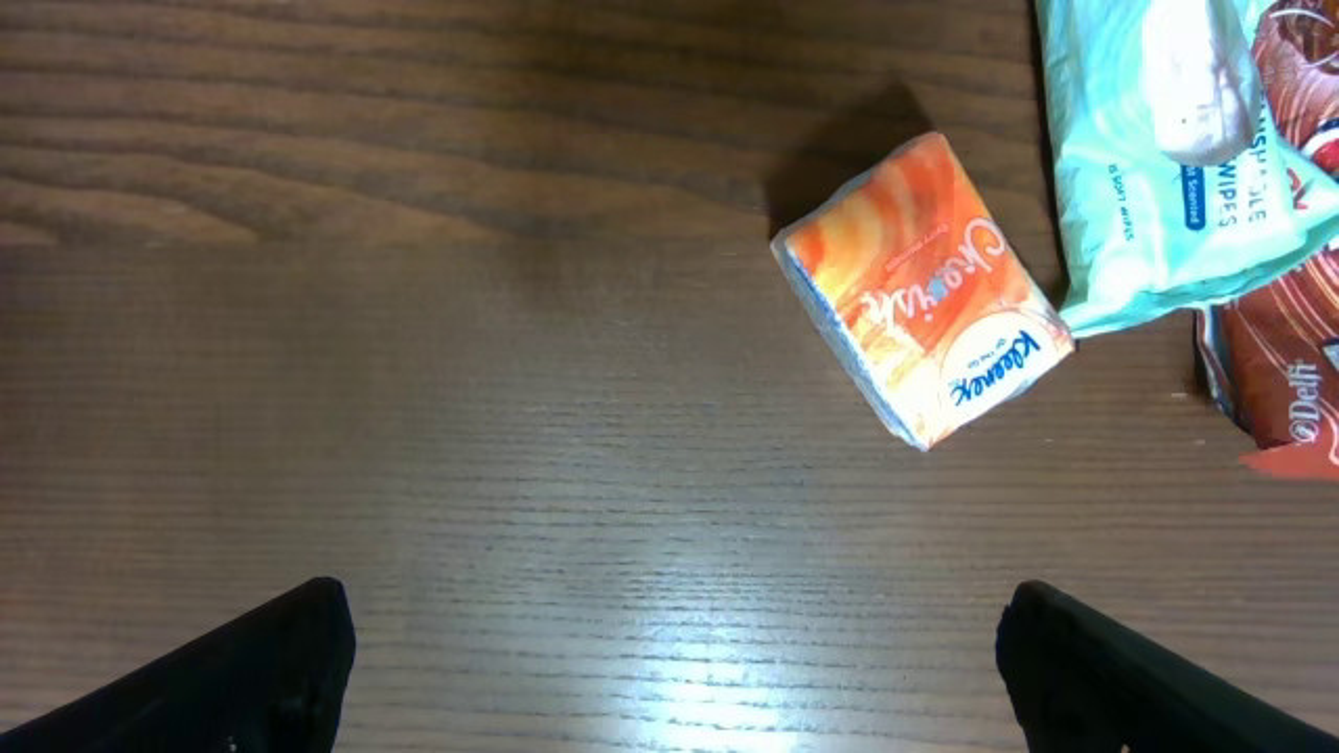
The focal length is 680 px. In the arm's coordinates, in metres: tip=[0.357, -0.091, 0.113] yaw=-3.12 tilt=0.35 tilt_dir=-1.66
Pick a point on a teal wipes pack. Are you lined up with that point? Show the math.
Teal wipes pack: at (1183, 233)
Where the gripper would land: (657, 444)
Offset right in the picture ≈ 0.138 m
Offset up in the picture ≈ 0.064 m
Picture right, in the arm's axes = (cos(yaw), sin(yaw)) = (cos(-3.12), sin(-3.12)) = (-1.000, -0.022)
Picture up, in the arm's axes = (-sin(yaw), cos(yaw)) = (0.022, -1.000)
Move = offset right × picture right + offset up × picture up = 0.138 × (-1.000, -0.022) + 0.064 × (0.022, -1.000) = (-0.137, -0.067) m
New position = tip + move = (0.357, -0.091) + (-0.137, -0.067) = (0.220, -0.158) m
Length of the move = √((-0.137)² + (-0.067)²) = 0.153 m
Lined up (within 0.02 m)? 0.153 ≥ 0.02, so no
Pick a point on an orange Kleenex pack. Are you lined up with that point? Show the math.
Orange Kleenex pack: at (942, 327)
Where the gripper would land: (657, 444)
Offset right in the picture ≈ 0.075 m
Offset up in the picture ≈ 0.038 m
Picture right, in the arm's axes = (cos(yaw), sin(yaw)) = (cos(-3.12), sin(-3.12)) = (-1.000, -0.022)
Picture up, in the arm's axes = (-sin(yaw), cos(yaw)) = (0.022, -1.000)
Move = offset right × picture right + offset up × picture up = 0.075 × (-1.000, -0.022) + 0.038 × (0.022, -1.000) = (-0.074, -0.040) m
New position = tip + move = (0.357, -0.091) + (-0.074, -0.040) = (0.283, -0.131) m
Length of the move = √((-0.074)² + (-0.040)²) = 0.084 m
Lined up (within 0.02 m)? 0.084 ≥ 0.02, so no
